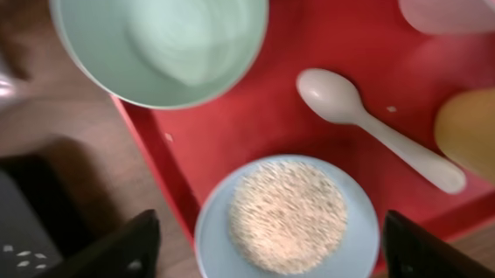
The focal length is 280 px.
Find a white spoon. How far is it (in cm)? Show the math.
Pixel: (328, 92)
Edges: (301, 73), (459, 192)
Span in pixels = sqrt((459 - 301)^2 + (192 - 73)^2) = 198 px
Real span: about 15.9 cm
Depth = focal length * real span / span in pixels = 280 * 15.9 / 198 = 22.5 cm
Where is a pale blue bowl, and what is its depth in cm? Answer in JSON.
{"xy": [349, 264], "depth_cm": 20.4}
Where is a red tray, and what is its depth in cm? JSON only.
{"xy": [339, 31], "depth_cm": 21.1}
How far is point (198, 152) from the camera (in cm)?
22.0
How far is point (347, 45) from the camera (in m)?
0.213
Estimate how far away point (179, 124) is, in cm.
21.6
